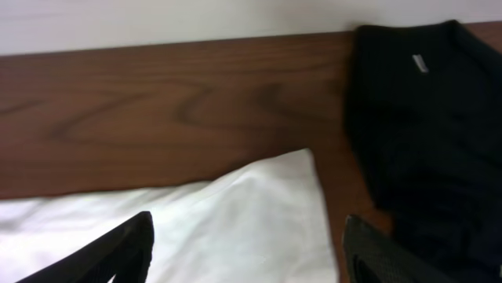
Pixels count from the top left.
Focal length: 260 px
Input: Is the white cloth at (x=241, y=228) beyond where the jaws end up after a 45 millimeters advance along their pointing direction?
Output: Yes.
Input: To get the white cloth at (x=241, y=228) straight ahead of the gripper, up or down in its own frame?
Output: down
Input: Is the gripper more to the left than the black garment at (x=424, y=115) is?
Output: Yes.
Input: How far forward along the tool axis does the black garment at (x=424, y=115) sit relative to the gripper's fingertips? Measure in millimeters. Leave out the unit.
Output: 144
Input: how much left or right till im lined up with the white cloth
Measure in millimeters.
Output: left by 8
